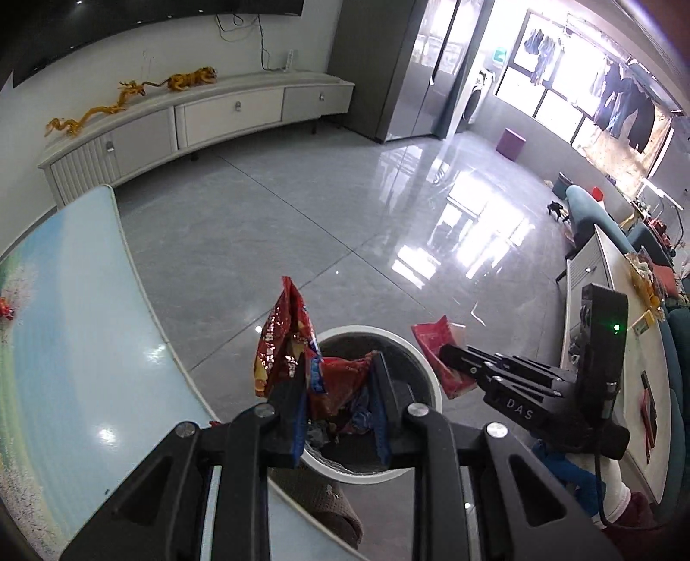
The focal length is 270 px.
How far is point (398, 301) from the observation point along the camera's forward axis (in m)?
0.829

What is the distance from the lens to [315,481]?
0.436 meters

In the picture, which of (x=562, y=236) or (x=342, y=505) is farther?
(x=562, y=236)

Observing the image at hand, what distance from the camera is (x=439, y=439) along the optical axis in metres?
0.064

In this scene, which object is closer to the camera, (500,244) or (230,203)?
(230,203)

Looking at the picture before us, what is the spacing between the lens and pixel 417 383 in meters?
0.416

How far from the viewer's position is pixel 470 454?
0.063m

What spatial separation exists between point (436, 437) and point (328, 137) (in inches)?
71.53

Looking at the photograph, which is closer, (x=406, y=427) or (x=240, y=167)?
(x=406, y=427)

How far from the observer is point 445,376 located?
0.196 metres

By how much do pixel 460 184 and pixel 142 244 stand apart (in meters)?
1.793

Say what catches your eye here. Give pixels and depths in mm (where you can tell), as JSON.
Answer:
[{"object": "carton", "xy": [435, 345], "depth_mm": 216}, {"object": "white TV cabinet", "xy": [207, 112], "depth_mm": 889}, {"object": "white-rimmed trash bin", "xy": [424, 367]}, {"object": "crumpled red snack bag", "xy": [284, 341], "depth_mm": 127}]

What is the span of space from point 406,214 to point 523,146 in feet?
10.033

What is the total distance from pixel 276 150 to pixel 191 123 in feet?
1.734

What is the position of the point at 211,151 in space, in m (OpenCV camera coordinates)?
(-0.729, -0.788, 1.211)

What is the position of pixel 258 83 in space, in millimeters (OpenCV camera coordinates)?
(-407, -1025, 962)

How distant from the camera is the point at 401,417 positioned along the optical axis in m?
0.077

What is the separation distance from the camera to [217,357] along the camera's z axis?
1.991 feet
